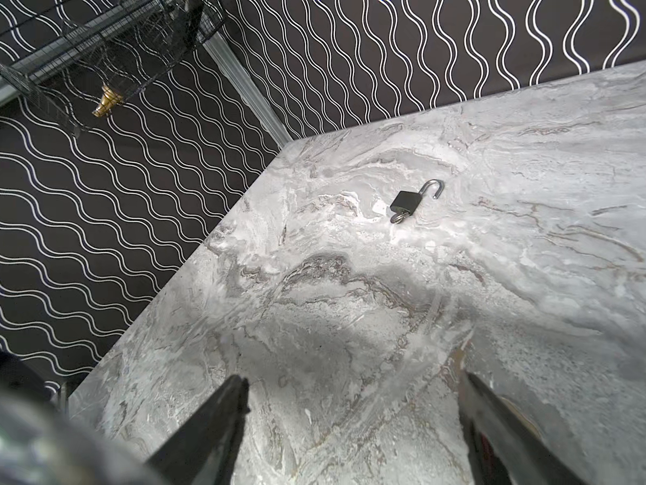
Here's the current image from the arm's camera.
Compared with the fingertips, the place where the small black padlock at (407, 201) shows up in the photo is higher.
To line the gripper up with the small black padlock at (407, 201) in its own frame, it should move 7.3 cm to the right and 3.1 cm down.
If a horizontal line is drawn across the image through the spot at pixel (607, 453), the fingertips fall above it.
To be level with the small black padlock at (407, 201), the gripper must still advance 26.3 cm.
